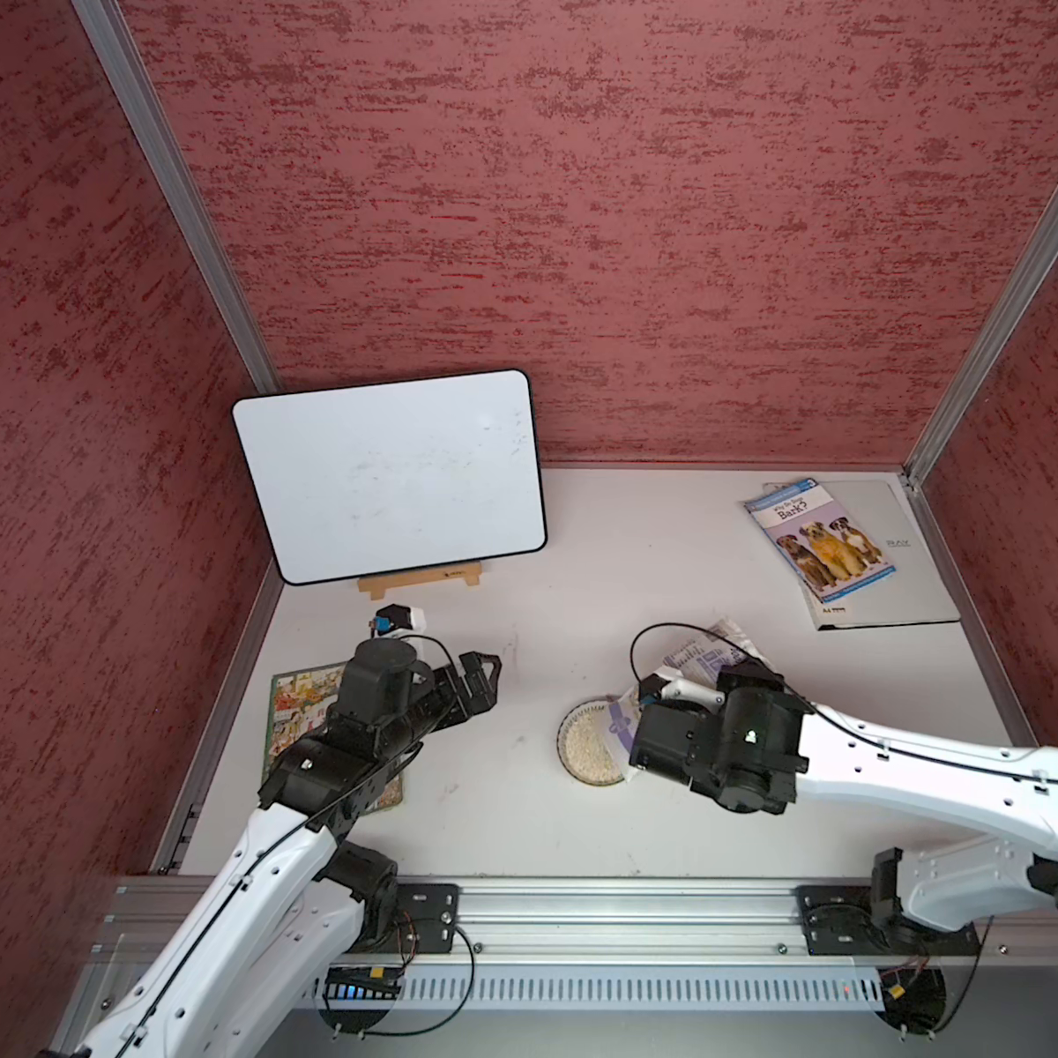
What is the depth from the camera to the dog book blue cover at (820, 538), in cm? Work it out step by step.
Real size ≈ 22.1 cm
Edges: (782, 489), (859, 587)
Size in the image = √((859 - 782)² + (587 - 489)²) = 125 px
Focal length ≈ 640 px
Depth = focal length · real size / size in the image = 640 · 22.1 / 125 = 113.2 cm
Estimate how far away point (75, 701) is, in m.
0.702
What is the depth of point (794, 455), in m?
1.256
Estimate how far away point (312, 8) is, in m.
0.720
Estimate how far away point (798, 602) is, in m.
1.048
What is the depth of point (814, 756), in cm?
48.1
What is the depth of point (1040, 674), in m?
0.941
